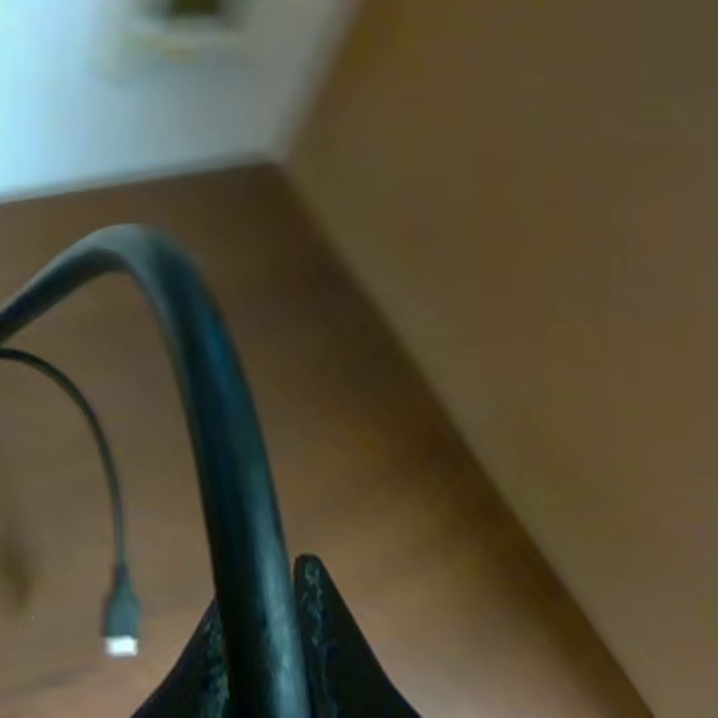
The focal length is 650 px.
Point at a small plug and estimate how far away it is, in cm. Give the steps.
Location: (122, 601)
Opposite edges: (120, 565), (120, 657)
Size in pixels = 657 - 565 = 92 px
Actual size: about 6.4 cm
Depth = focal length * actual size / size in pixels = 650 * 6.4 / 92 = 45.2 cm
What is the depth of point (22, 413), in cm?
52.6
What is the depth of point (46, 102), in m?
0.555
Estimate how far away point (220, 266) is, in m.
0.682
